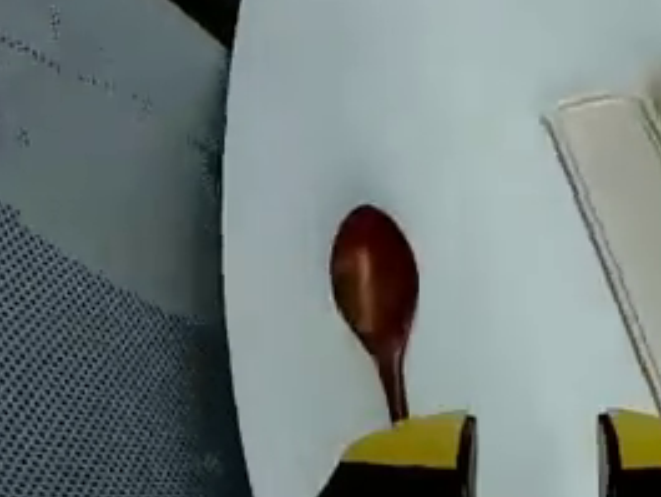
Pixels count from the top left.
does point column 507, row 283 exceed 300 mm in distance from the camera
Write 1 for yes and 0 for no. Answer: 0
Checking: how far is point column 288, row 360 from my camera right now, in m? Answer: It's roughly 0.248 m from the lens.
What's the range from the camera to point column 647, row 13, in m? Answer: It's roughly 0.265 m from the lens.
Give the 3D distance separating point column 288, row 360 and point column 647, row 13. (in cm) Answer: That's roughly 29.5 cm.
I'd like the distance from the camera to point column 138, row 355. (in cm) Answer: Somewhere near 24.3 cm.
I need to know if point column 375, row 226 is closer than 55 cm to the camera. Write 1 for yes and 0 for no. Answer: 1
